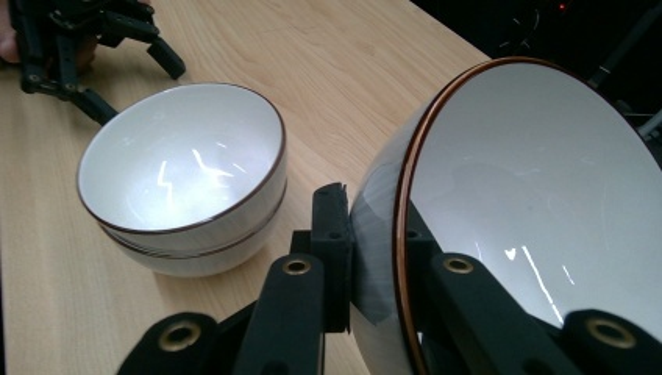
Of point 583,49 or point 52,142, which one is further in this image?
point 583,49

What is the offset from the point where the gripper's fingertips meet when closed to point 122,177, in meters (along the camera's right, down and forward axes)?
(-0.126, -0.012, 0.078)

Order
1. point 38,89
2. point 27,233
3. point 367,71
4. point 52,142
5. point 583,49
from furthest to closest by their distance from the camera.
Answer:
point 583,49
point 367,71
point 52,142
point 38,89
point 27,233

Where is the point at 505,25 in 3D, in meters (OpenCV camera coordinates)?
(0.865, -0.799, 1.669)

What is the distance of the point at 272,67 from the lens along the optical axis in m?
0.412

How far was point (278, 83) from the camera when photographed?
15.51 inches

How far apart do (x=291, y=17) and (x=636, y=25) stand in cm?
174.3

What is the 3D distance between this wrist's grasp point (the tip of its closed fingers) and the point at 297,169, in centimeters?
20.7

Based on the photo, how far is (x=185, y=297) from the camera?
228 mm

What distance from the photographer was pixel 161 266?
18.4 cm

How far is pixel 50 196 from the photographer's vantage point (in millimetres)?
261

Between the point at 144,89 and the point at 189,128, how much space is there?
188 millimetres

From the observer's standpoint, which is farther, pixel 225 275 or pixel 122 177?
pixel 225 275

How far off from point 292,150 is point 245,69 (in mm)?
143

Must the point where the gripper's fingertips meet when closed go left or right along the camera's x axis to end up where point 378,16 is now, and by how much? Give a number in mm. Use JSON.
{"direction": "right", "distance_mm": 69}

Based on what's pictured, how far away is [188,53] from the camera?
40.5 cm

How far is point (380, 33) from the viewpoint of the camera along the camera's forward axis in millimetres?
508

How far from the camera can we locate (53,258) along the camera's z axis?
0.232 m

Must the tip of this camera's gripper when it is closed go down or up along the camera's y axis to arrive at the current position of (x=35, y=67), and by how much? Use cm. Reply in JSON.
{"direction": "up", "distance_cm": 9.9}

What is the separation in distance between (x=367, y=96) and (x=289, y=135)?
11.9 centimetres

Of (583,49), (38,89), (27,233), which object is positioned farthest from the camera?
(583,49)

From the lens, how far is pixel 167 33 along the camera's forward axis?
1.405ft

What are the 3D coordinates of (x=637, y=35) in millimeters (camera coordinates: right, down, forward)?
(1336, -661, 1470)

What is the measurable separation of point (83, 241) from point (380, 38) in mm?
442

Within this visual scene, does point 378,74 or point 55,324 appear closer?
point 55,324

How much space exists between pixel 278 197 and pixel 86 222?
161 mm

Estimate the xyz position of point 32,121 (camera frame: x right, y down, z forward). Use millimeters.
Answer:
(-271, -60, 306)
